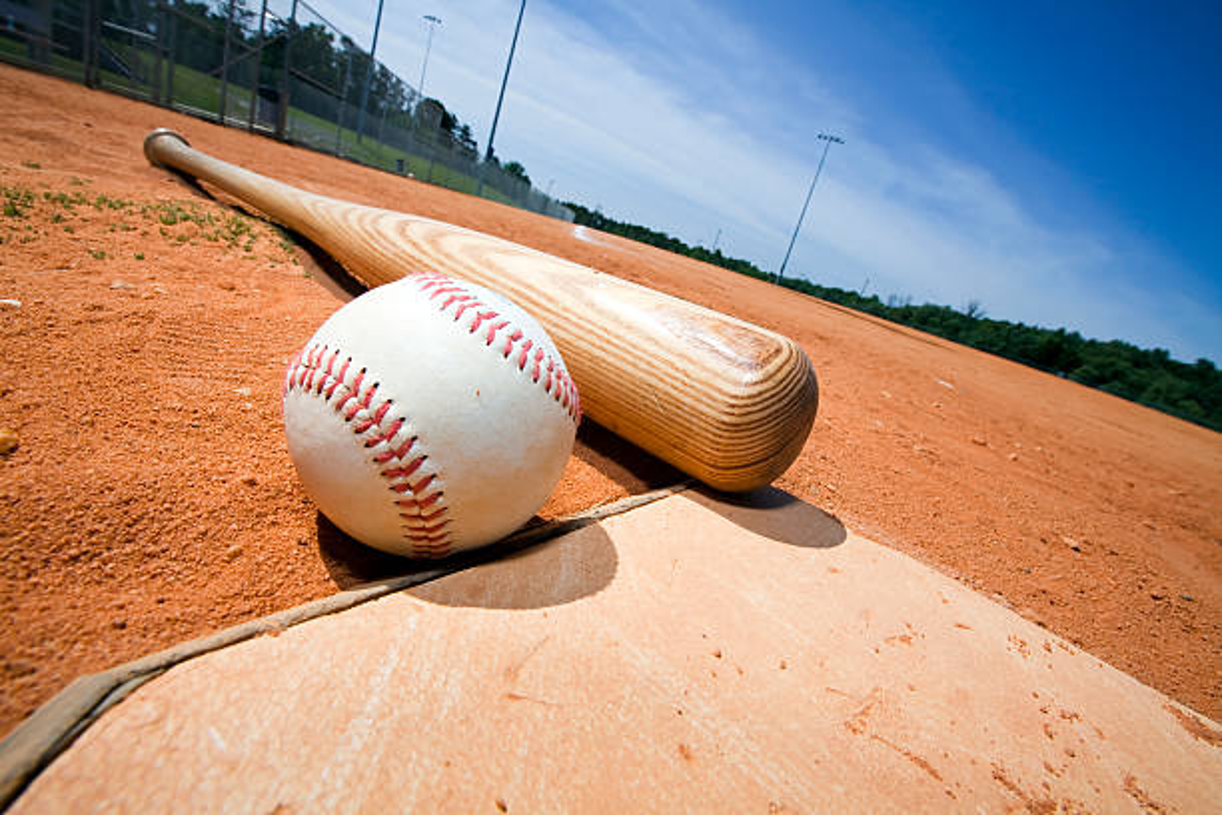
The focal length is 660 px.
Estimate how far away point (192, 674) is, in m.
0.129
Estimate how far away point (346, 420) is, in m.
0.161
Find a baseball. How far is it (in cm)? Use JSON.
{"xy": [430, 416], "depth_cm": 16.0}
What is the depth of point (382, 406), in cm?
15.9
